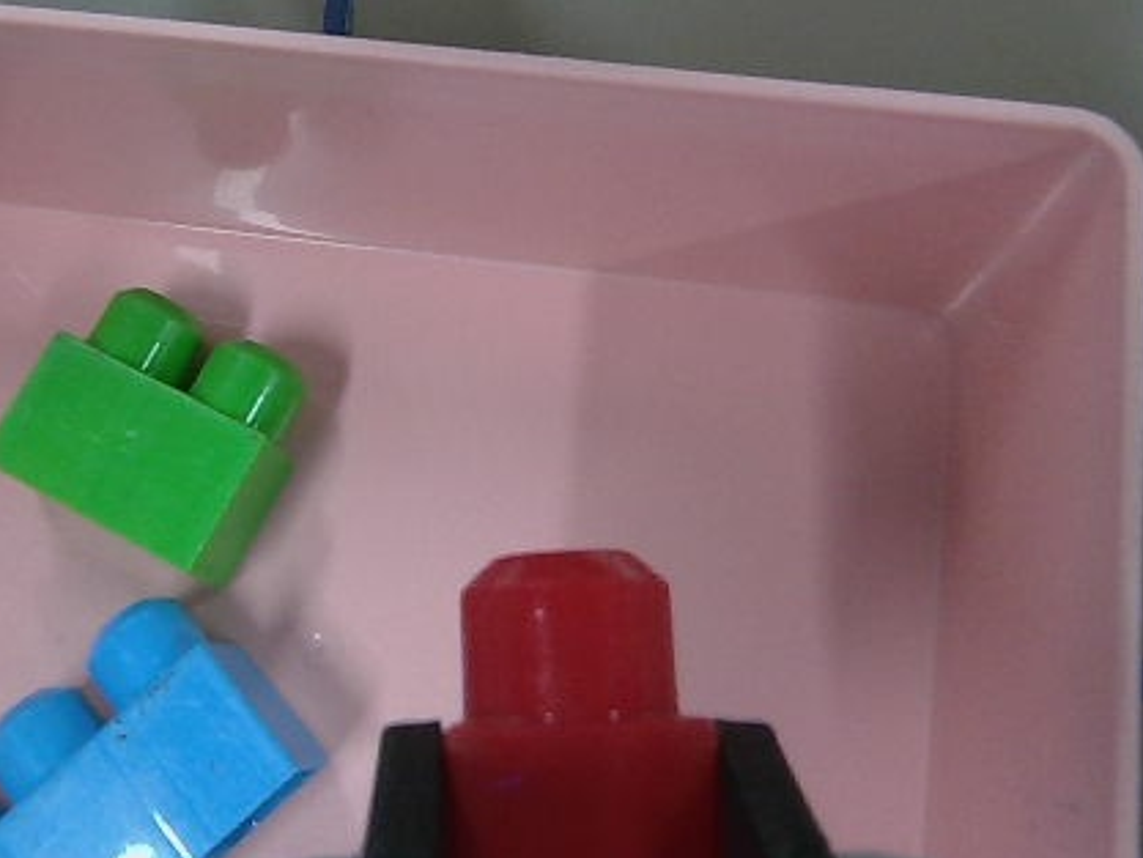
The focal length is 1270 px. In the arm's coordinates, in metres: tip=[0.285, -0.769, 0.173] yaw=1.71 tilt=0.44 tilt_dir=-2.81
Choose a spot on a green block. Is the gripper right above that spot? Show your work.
Green block: pixel (182, 467)
Where the gripper would land: (579, 810)
Offset right in the image ~ -0.099 m
Offset up in the image ~ 0.079 m
Image right, in the arm's axes = (cos(yaw), sin(yaw)) = (cos(1.71), sin(1.71)) = (-0.139, 0.990)
Image up, in the arm's axes = (-sin(yaw), cos(yaw)) = (-0.990, -0.139)
Move = offset right * image right + offset up * image up = -0.099 * (-0.139, 0.990) + 0.079 * (-0.990, -0.139) = (-0.064, -0.109) m
New position = tip + move = (0.285, -0.769) + (-0.064, -0.109) = (0.221, -0.878) m
Distance to move = sqrt((-0.064)**2 + (-0.109)**2) = 0.126 m
Lined up (within 0.02 m)? 0.126 >= 0.02, so no
